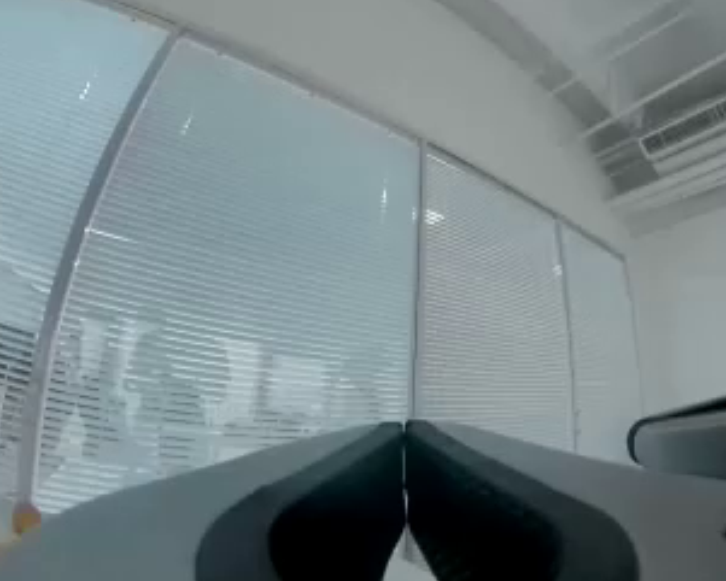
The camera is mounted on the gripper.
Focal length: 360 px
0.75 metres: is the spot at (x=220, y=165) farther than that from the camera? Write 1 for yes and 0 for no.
1
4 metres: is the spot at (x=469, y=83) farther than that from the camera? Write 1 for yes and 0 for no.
0
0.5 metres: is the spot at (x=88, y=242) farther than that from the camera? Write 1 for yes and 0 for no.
1
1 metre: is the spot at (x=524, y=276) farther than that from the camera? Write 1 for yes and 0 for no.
1
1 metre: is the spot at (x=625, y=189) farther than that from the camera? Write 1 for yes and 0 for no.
1
